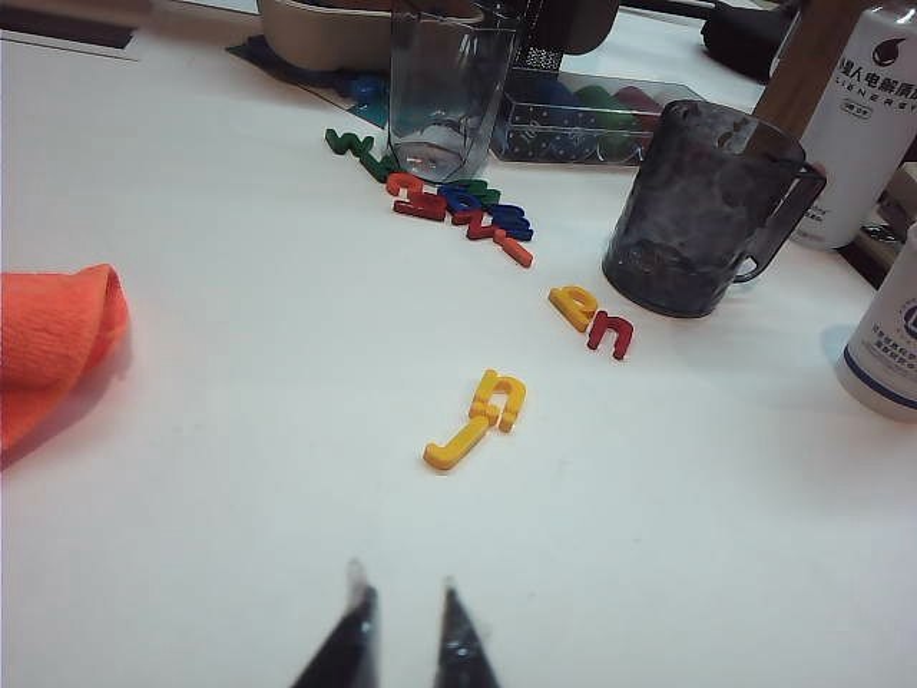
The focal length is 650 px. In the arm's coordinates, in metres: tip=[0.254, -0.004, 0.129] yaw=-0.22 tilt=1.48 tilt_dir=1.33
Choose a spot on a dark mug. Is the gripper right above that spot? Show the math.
Dark mug: at (702, 208)
Spot straight below the gripper: below the image
Offset right in the image ≈ 0.134 m
Offset up in the image ≈ 0.254 m
Image right, in the arm's axes = (cos(yaw), sin(yaw)) = (cos(-0.22), sin(-0.22)) = (0.976, -0.218)
Image up, in the arm's axes = (-sin(yaw), cos(yaw)) = (0.218, 0.976)
Move = offset right × image right + offset up × image up = 0.134 × (0.976, -0.218) + 0.254 × (0.218, 0.976) = (0.186, 0.219) m
Goal = tip + move = (0.254, -0.004) + (0.186, 0.219) = (0.440, 0.215) m
Length of the move = √(0.186² + 0.219²) = 0.287 m
Lined up (within 0.02 m)? 0.287 ≥ 0.02, so no
